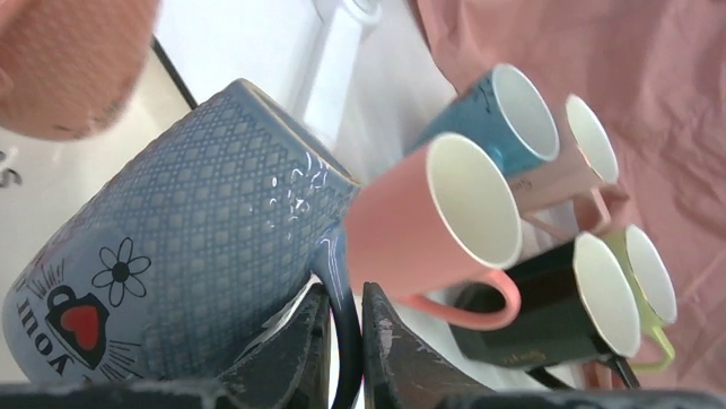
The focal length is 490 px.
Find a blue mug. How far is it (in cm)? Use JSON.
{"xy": [499, 113], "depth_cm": 33.4}
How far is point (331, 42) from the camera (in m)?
0.379
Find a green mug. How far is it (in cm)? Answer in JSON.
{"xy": [629, 243], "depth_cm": 37.4}
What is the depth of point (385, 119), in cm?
42.1
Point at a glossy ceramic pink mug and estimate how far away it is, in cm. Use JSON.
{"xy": [27, 60], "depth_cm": 18.8}
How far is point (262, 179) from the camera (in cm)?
12.1
